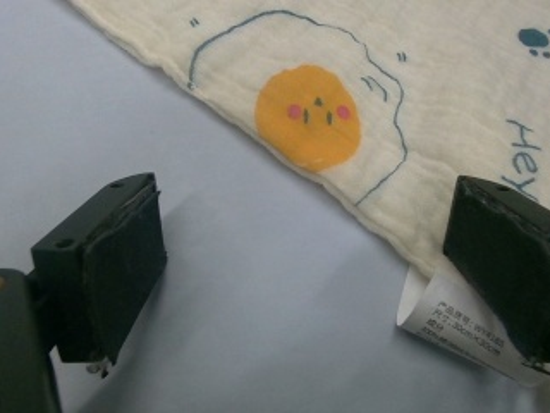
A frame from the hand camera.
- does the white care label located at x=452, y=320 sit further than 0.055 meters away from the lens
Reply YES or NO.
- YES
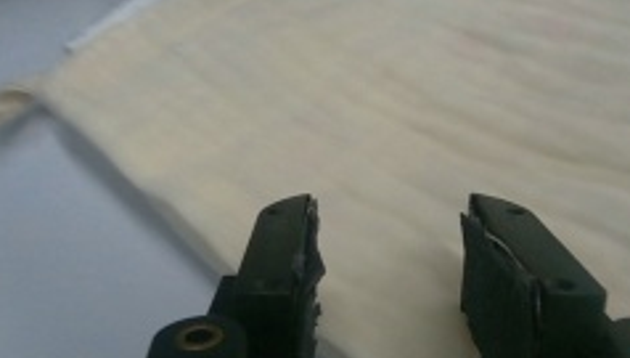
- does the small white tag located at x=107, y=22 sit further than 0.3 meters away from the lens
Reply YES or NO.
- NO
